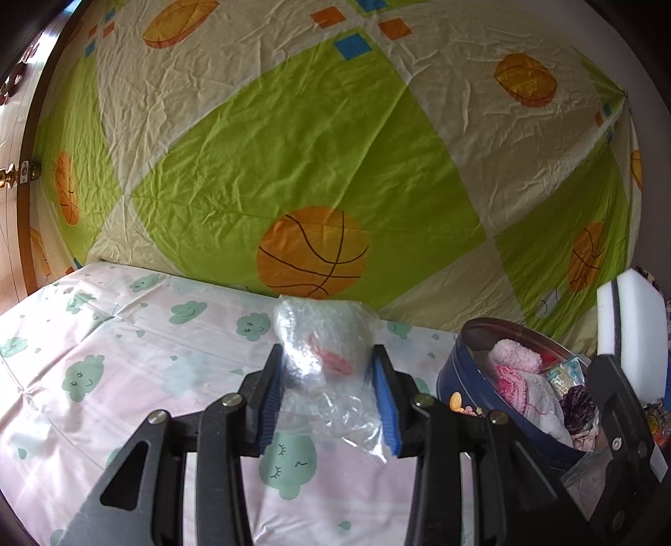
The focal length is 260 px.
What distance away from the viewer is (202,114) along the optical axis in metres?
0.253

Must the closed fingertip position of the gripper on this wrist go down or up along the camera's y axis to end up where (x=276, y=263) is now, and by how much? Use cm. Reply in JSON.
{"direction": "up", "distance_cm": 6.8}

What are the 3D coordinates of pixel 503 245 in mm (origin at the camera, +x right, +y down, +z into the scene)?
(281, -67, 337)

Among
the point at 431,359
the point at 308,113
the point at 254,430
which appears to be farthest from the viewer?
the point at 431,359

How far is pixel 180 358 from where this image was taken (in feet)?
0.753

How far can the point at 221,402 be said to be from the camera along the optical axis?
7.4cm

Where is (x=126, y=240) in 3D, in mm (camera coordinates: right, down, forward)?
(-352, -82, 341)

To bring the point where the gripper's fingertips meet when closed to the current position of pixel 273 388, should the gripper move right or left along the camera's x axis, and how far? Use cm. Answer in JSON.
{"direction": "left", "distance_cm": 2.0}

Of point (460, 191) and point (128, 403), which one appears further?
point (460, 191)

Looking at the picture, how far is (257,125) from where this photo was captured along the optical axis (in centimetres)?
26.3

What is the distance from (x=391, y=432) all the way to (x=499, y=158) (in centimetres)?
37.3

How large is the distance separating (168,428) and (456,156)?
0.370 metres

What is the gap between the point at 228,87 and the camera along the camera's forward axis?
240 millimetres

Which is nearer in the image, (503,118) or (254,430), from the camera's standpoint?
(254,430)

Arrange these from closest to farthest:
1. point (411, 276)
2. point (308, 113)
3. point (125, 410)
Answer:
point (125, 410), point (308, 113), point (411, 276)

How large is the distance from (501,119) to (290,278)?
1.291ft

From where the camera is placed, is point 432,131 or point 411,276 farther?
point 411,276

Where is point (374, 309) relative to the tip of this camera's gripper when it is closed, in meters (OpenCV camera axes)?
(0.074, 0.000, 0.270)

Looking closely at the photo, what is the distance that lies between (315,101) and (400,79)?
113 millimetres

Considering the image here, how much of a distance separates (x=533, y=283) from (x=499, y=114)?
0.304 metres

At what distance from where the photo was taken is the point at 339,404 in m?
0.095

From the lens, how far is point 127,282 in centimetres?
33.6

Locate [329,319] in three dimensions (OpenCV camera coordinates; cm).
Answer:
(0.1, 1.5, 11.8)

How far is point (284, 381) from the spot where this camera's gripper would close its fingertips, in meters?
0.034

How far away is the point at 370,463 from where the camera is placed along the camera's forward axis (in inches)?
6.63

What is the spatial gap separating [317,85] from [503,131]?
0.263m

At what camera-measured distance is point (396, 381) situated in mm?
91
